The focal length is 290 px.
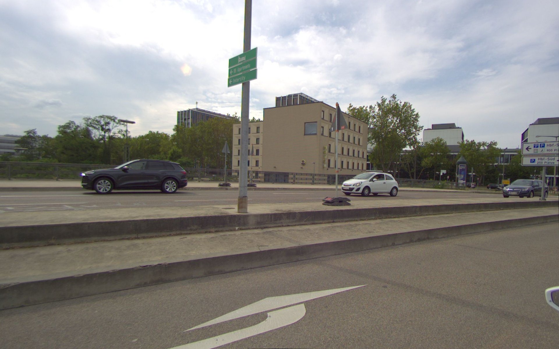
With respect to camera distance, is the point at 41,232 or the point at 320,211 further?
the point at 320,211

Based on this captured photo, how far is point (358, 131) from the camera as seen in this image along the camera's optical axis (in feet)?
222

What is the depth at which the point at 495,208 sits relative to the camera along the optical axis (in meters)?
11.2

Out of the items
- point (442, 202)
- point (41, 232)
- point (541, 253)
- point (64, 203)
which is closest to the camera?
point (41, 232)

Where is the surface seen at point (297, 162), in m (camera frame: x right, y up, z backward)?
(2.94, 2.56, -52.99)

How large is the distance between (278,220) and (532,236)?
676 cm

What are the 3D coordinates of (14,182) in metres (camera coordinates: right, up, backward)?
(-13.88, -0.31, -14.93)

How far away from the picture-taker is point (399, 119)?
6966 cm

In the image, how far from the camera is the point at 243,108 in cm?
625

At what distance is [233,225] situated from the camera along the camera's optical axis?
6030mm

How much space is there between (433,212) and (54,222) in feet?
32.2

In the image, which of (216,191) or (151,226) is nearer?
(151,226)

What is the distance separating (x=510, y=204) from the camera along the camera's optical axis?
12.7 m

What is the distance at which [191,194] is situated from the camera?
44.2ft

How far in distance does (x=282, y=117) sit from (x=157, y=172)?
139ft

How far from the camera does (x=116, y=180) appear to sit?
13.5 metres

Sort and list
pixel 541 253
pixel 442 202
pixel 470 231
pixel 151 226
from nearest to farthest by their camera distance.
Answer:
1. pixel 151 226
2. pixel 541 253
3. pixel 470 231
4. pixel 442 202

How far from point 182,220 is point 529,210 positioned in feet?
41.6

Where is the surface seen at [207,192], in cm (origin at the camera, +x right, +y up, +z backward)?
(-376, -78, -1454)

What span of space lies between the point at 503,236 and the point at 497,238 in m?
0.50

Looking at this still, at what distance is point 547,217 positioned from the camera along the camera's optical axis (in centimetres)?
1118

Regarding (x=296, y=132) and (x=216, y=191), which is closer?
(x=216, y=191)

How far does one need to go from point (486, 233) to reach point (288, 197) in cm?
748
